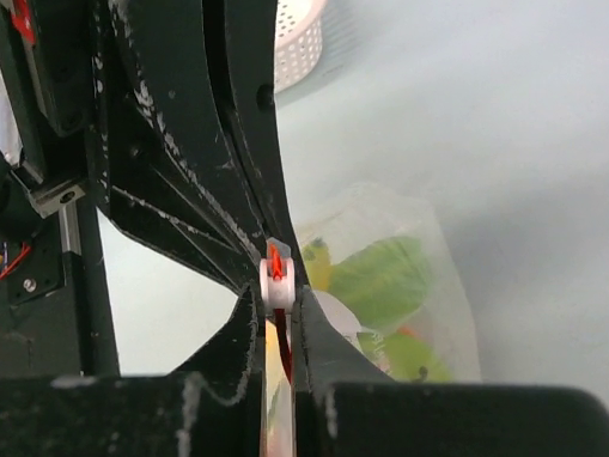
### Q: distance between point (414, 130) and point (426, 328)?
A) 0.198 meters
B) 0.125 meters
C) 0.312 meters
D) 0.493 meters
A)

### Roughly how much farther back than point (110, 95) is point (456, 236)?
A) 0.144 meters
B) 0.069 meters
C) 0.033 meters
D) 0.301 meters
D)

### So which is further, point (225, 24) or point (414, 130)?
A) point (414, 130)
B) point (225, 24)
A)

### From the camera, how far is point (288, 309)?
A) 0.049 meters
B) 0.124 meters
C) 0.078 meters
B)

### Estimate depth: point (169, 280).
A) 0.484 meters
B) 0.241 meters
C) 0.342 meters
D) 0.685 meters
A)

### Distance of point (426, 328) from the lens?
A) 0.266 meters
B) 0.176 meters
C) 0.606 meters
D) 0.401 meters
D)

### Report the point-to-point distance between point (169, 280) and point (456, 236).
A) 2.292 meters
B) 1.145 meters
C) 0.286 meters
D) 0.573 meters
C)

